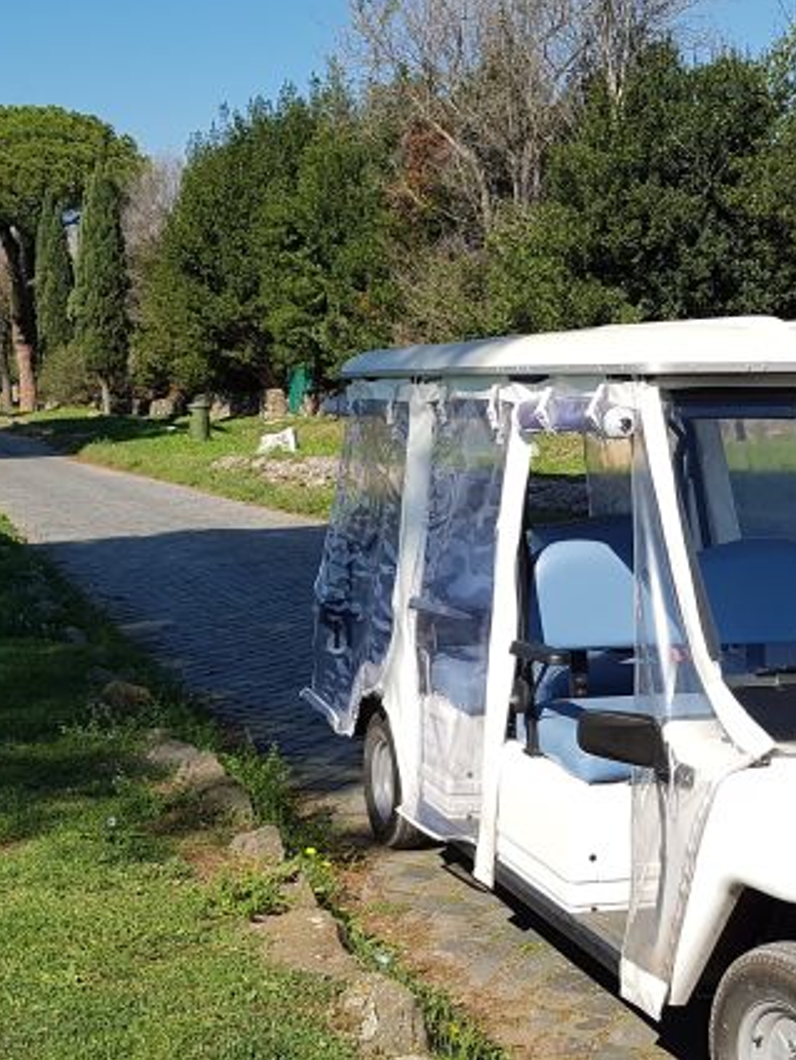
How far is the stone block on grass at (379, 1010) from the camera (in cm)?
411.7
